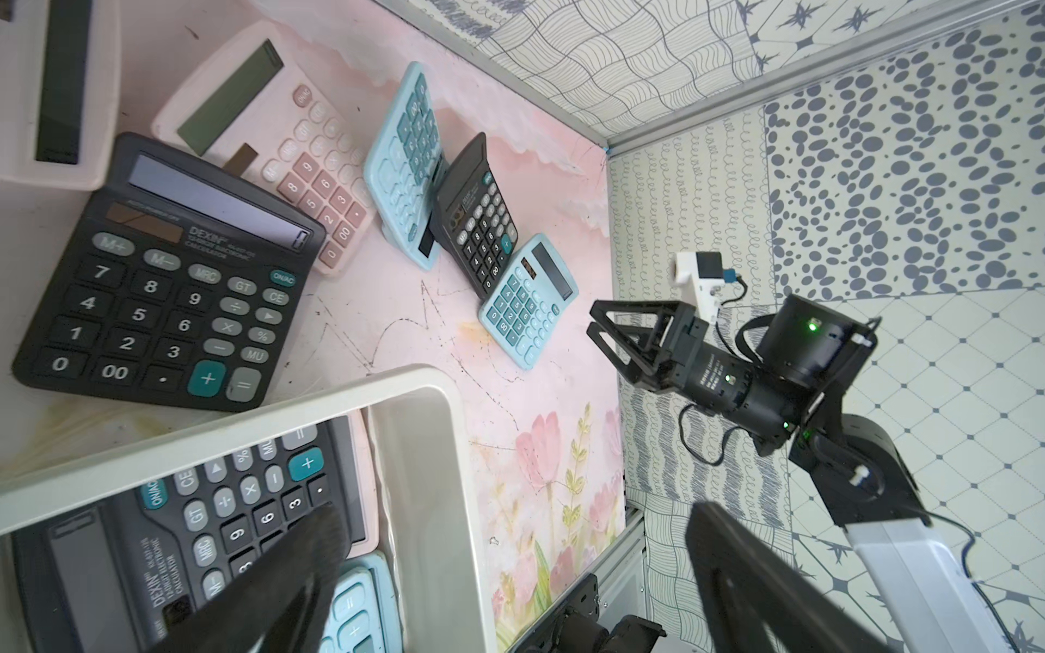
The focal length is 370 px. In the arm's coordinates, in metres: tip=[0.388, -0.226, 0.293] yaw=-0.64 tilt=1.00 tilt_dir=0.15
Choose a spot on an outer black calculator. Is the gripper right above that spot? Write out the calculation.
Outer black calculator: pixel (121, 565)
Going straight down, the gripper lands at: (265, 440)
Gap right in the image ≈ -0.059 m
Gap up in the image ≈ -0.054 m
Image right, in the arm's axes = (cos(yaw), sin(yaw)) = (cos(-0.64), sin(-0.64)) = (0.802, -0.597)
Image up, in the arm's axes = (-sin(yaw), cos(yaw)) = (0.597, 0.802)
Move = gap right × image right + gap up × image up = -0.059 × (0.802, -0.597) + (-0.054) × (0.597, 0.802) = (-0.080, -0.008) m
Target = tip + move = (0.388, -0.226) + (-0.080, -0.008) = (0.308, -0.234) m
Length of the move = √((-0.080)² + (-0.008)²) = 0.080 m
Lined up (within 0.02 m)? 0.080 ≥ 0.02, so no
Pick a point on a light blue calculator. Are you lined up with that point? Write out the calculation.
Light blue calculator: pixel (531, 295)
Going straight down, the gripper lands at: (265, 440)
Gap right in the image ≈ 0.303 m
Gap up in the image ≈ 0.148 m
Image right, in the arm's axes = (cos(yaw), sin(yaw)) = (cos(-0.64), sin(-0.64)) = (0.802, -0.597)
Image up, in the arm's axes = (-sin(yaw), cos(yaw)) = (0.597, 0.802)
Move = gap right × image right + gap up × image up = 0.303 × (0.802, -0.597) + 0.148 × (0.597, 0.802) = (0.331, -0.062) m
Target = tip + move = (0.388, -0.226) + (0.331, -0.062) = (0.719, -0.288) m
Length of the move = √(0.331² + (-0.062)²) = 0.337 m
Lined up (within 0.02 m)? 0.337 ≥ 0.02, so no
